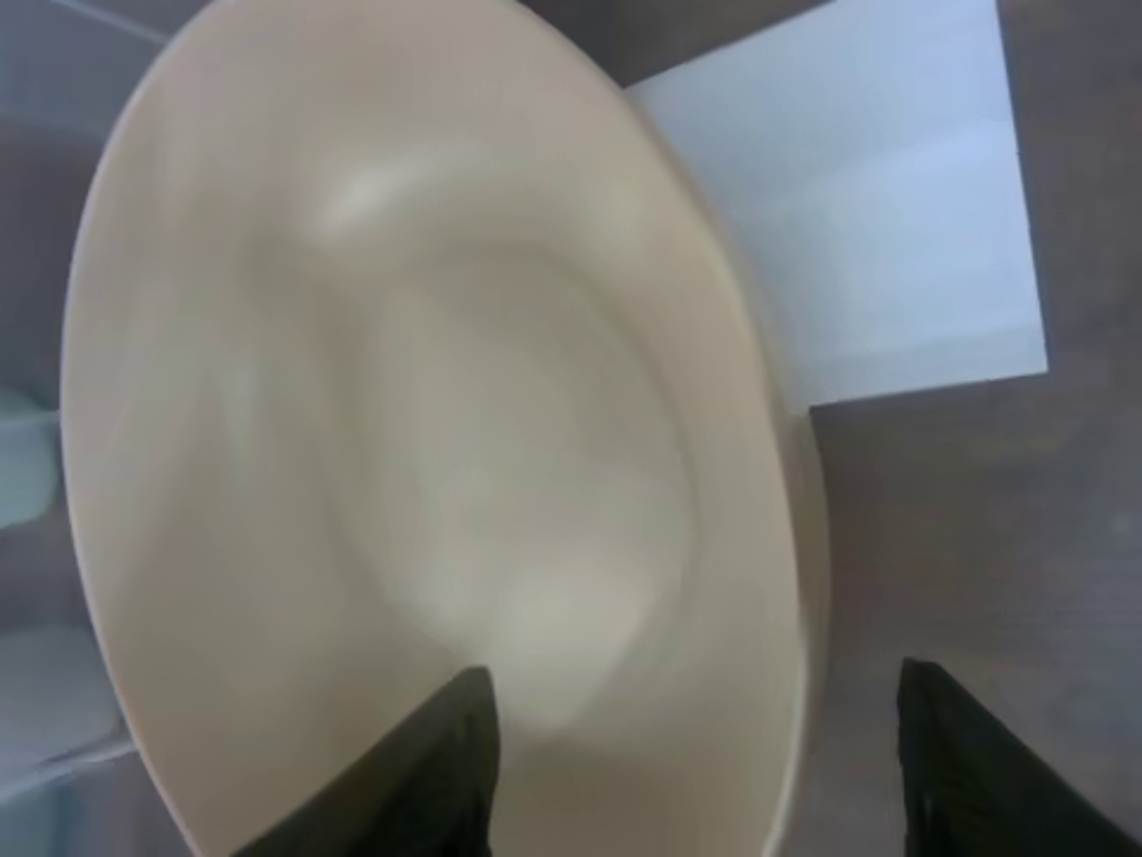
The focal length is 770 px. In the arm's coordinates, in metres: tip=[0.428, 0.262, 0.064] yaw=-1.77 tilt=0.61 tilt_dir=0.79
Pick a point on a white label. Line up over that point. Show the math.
White label: at (876, 217)
Where the gripper would land: (854, 566)
Error right in the image ≈ 0.003 m
Error up in the image ≈ 0.068 m
Image right, in the arm's axes = (cos(yaw), sin(yaw)) = (cos(-1.77), sin(-1.77)) = (-0.198, -0.980)
Image up, in the arm's axes = (-sin(yaw), cos(yaw)) = (0.980, -0.198)
Move = error right * image right + error up * image up = 0.003 * (-0.198, -0.980) + 0.068 * (0.980, -0.198) = (0.066, -0.016) m
New position = tip + move = (0.428, 0.262) + (0.066, -0.016) = (0.494, 0.246) m
Distance to move = sqrt(0.066^2 + (-0.016)^2) = 0.068 m
Lined up before moving (within 0.02 m)? 0.068 >= 0.02, so no
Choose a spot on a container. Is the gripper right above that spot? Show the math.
Container: at (519, 453)
Where the gripper would land: (854, 566)
Error right in the image ≈ -0.076 m
Error up in the image ≈ 0.018 m
Image right, in the arm's axes = (cos(yaw), sin(yaw)) = (cos(-1.77), sin(-1.77)) = (-0.198, -0.980)
Image up, in the arm's axes = (-sin(yaw), cos(yaw)) = (0.980, -0.198)
Move = error right * image right + error up * image up = -0.076 * (-0.198, -0.980) + 0.018 * (0.980, -0.198) = (0.033, 0.071) m
New position = tip + move = (0.428, 0.262) + (0.033, 0.071) = (0.461, 0.333) m
Distance to move = sqrt(0.033^2 + 0.071^2) = 0.078 m
Lined up (within 0.02 m)? 0.078 >= 0.02, so no
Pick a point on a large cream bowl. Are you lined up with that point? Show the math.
Large cream bowl: at (403, 405)
Where the gripper would land: (854, 566)
Error right in the image ≈ -0.113 m
Error up in the image ≈ 0.028 m
Image right, in the arm's axes = (cos(yaw), sin(yaw)) = (cos(-1.77), sin(-1.77)) = (-0.198, -0.980)
Image up, in the arm's axes = (-sin(yaw), cos(yaw)) = (0.980, -0.198)
Move = error right * image right + error up * image up = -0.113 * (-0.198, -0.980) + 0.028 * (0.980, -0.198) = (0.050, 0.105) m
New position = tip + move = (0.428, 0.262) + (0.050, 0.105) = (0.478, 0.367) m
Distance to move = sqrt(0.050^2 + 0.105^2) = 0.116 m
Lined up (within 0.02 m)? 0.116 >= 0.02, so no
